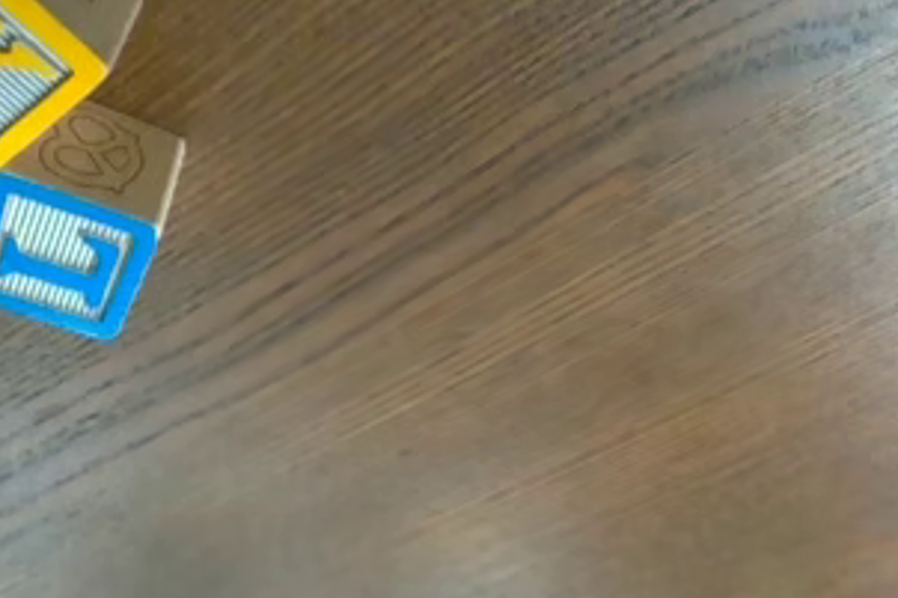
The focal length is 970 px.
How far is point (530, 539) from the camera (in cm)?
27.5
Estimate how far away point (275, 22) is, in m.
0.179
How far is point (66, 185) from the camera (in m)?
0.164
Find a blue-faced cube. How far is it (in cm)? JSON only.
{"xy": [72, 212], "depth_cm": 16.5}
